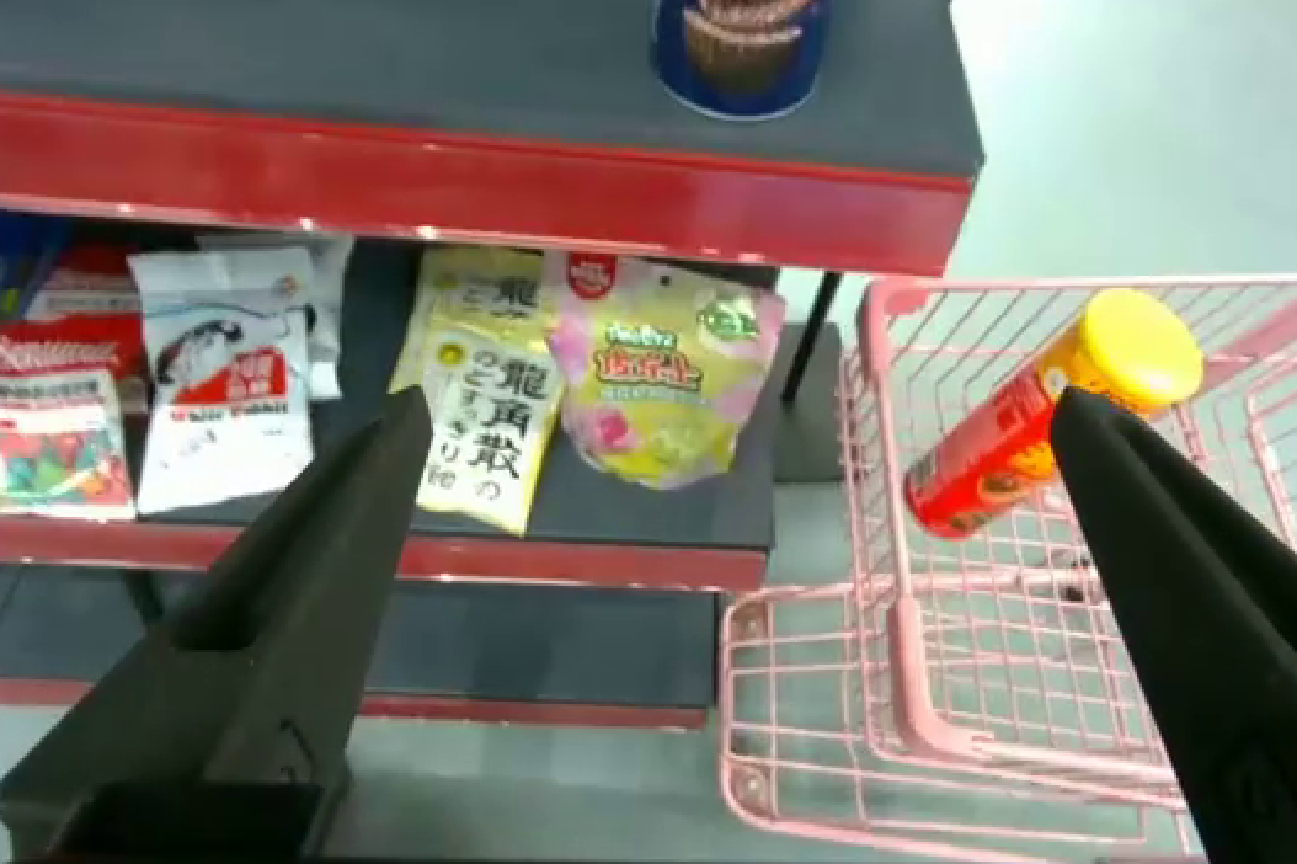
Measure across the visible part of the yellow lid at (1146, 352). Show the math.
Real size ≈ 6.6 cm
Edge pixels: (1100, 293), (1182, 398)
Size in the image = √((1182 − 1100)² + (398 − 293)²) = 133 px
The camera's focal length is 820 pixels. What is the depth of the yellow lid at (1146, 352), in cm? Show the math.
Distance from the camera = focal length × real size / size in the image = 820 × 6.6 / 133 = 40.7 cm
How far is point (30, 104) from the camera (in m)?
0.278
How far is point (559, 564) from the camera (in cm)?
67.0
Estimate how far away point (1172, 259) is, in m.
1.636
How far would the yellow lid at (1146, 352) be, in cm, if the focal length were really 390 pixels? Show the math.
Distance from the camera = focal length × real size / size in the image = 390 × 6.6 / 133 = 19.4 cm
